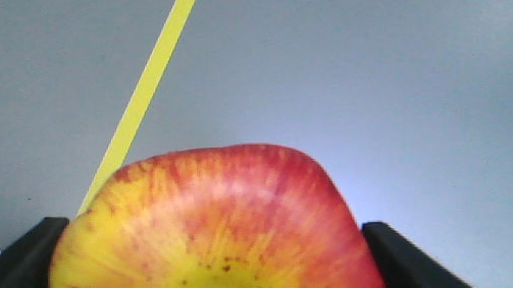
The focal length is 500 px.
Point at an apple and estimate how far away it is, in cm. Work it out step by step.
Position in the image: (215, 269)
Edges: (50, 267), (376, 267)
Size in pixels = 376 - 50 = 326 px
Actual size ≈ 6.6 cm
Distance = focal length · actual size / size in pixels = 500 · 6.6 / 326 = 10.1 cm
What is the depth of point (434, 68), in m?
1.343
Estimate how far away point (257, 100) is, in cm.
100.7
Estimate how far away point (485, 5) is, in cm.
148.7
